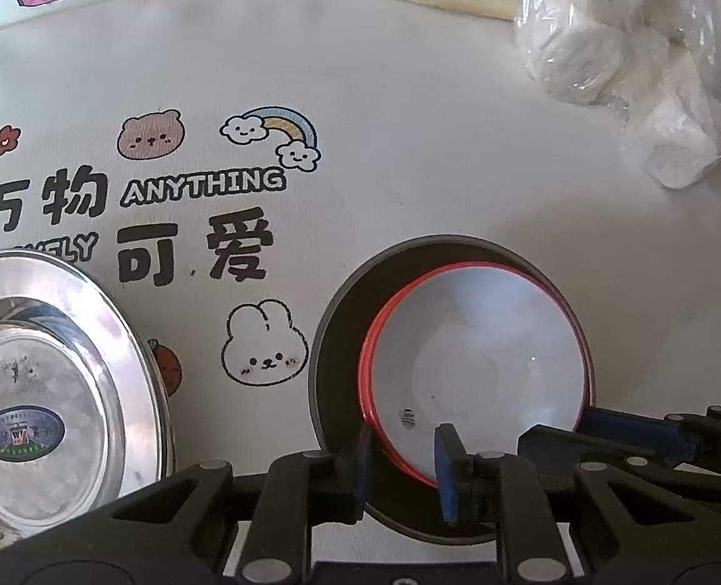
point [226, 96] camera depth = 24.9 cm
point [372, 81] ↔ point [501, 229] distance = 12.3 cm
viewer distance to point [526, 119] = 29.3 cm
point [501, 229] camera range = 26.1 cm
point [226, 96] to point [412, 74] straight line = 11.9 cm
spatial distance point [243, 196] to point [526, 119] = 19.6 cm
